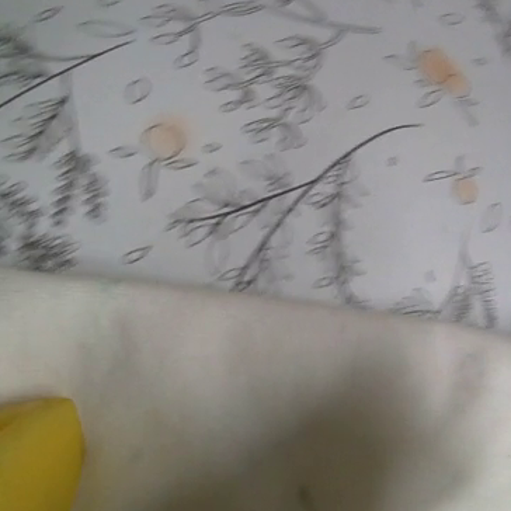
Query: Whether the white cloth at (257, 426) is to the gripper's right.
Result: No.
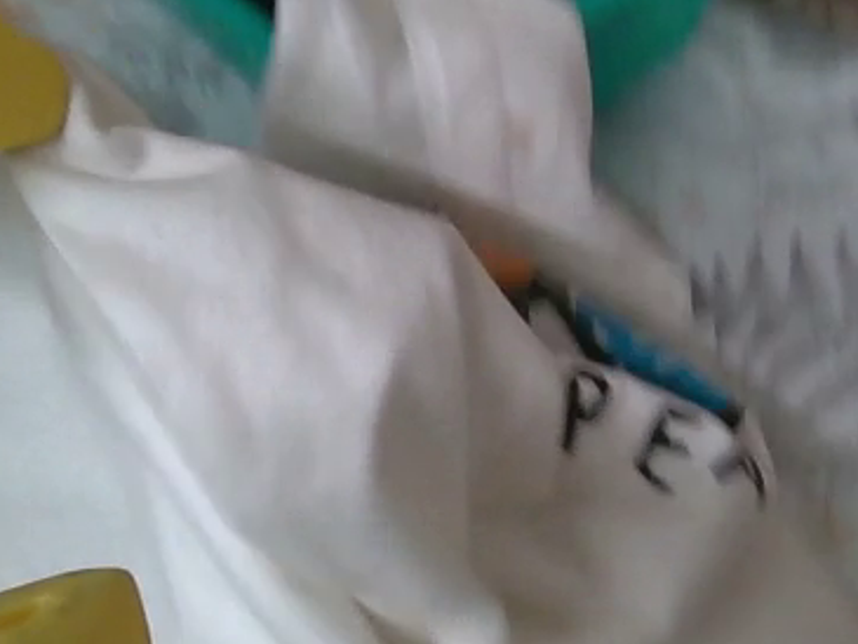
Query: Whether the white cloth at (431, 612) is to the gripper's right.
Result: No.
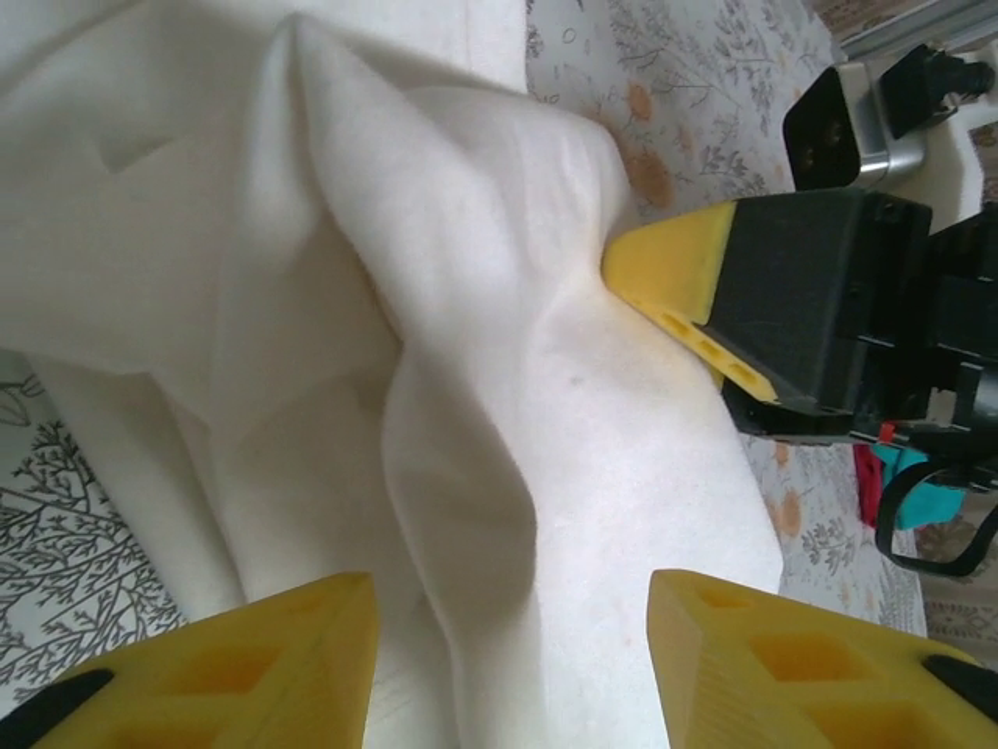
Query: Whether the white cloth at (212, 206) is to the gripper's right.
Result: No.
